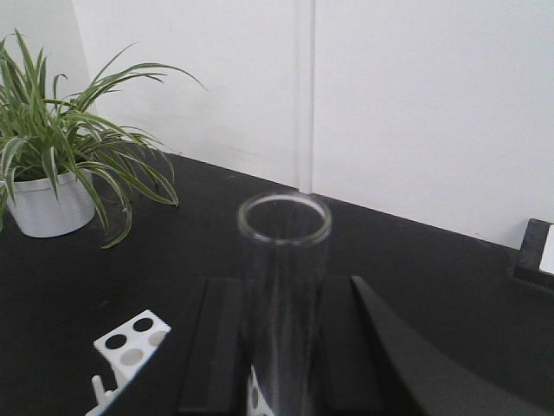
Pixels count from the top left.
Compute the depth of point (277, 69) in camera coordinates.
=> The depth is 35in.
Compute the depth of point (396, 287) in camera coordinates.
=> The depth is 27in.
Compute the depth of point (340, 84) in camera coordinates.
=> The depth is 32in.
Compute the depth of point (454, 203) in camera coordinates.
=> The depth is 31in.
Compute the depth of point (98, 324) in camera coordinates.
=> The depth is 24in.
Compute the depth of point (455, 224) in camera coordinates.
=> The depth is 32in.
